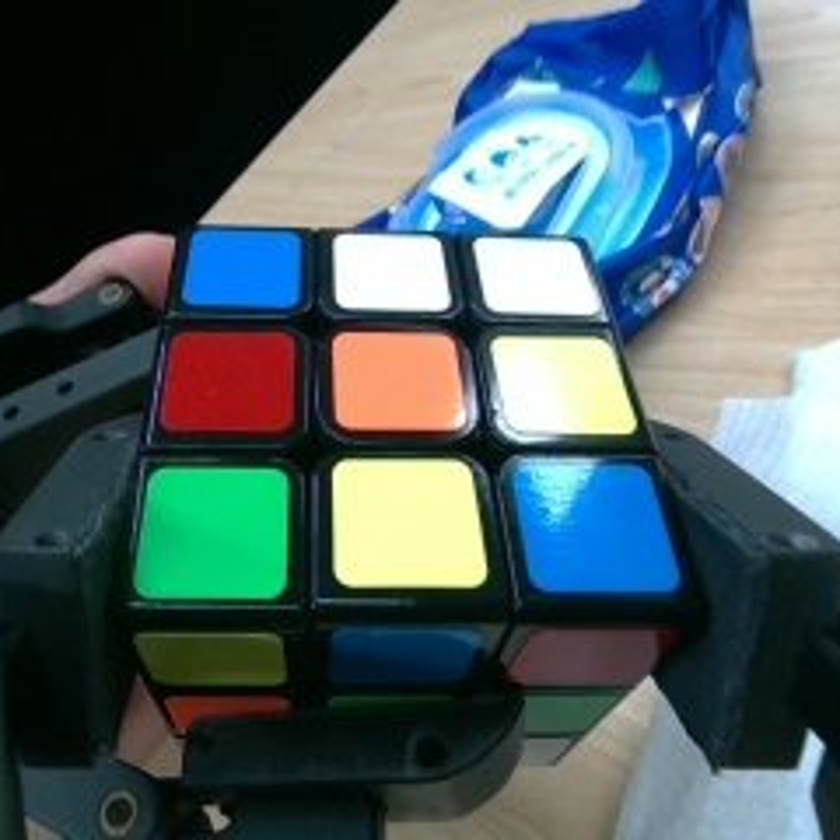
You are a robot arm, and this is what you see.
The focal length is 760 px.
| the cube est. width | 5.3 centimetres. |
| lens-to-cube distance | 8.4 centimetres. |
